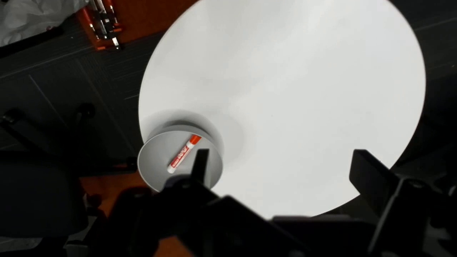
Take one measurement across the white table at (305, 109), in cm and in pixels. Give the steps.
Physical span: about 61.0 cm
Edges: (138, 109), (422, 109)
Span in pixels = 422 - 138 = 284 px
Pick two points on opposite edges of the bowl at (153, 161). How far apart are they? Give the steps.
Physical span: about 16.3 cm
Edges: (137, 159), (220, 155)
Span in pixels = sqrt((220 - 137)^2 + (159 - 155)^2) = 83 px
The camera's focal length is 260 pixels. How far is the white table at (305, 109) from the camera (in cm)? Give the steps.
Distance = focal length * physical span / span in pixels = 260 * 61.0 / 284 = 55.8 cm
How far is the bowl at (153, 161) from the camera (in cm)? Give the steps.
Distance = focal length * physical span / span in pixels = 260 * 16.3 / 83 = 51.1 cm
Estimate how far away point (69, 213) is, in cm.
112.2
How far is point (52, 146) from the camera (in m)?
1.435
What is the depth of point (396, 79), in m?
0.540
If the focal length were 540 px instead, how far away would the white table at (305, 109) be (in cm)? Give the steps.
Distance = focal length * physical span / span in pixels = 540 * 61.0 / 284 = 116.0 cm
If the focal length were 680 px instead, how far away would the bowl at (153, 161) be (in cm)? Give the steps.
Distance = focal length * physical span / span in pixels = 680 * 16.3 / 83 = 133.5 cm
